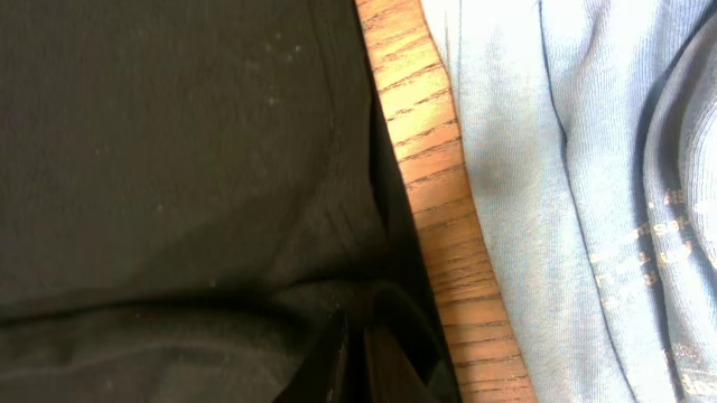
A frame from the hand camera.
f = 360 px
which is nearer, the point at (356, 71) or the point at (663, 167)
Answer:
The point at (663, 167).
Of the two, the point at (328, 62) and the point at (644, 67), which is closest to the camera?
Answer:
The point at (644, 67).
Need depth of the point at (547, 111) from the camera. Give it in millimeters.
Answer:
130 millimetres.
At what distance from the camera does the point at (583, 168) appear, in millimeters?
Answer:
127 millimetres.
